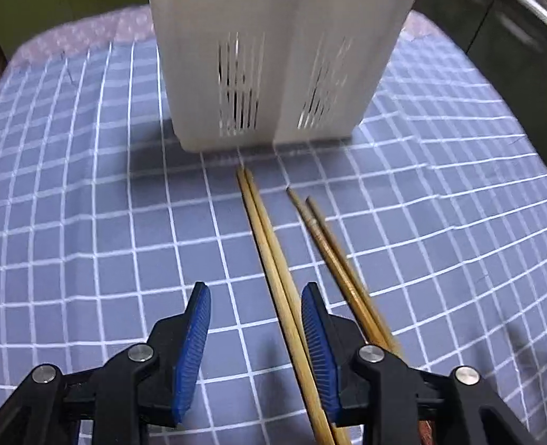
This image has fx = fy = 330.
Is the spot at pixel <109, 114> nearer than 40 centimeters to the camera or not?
Yep
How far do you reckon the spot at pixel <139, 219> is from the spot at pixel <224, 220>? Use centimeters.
The distance is about 5.5 centimeters.
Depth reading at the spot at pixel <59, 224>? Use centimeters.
Somewhere near 18.7 centimeters.
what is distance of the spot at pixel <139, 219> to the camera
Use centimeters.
Depth: 19.6 centimeters.
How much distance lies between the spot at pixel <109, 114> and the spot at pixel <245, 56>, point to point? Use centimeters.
About 14.5 centimeters apart.
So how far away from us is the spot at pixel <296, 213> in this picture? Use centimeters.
I'd say 21.0 centimeters.
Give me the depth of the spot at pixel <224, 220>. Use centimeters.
It's about 20.3 centimeters away.
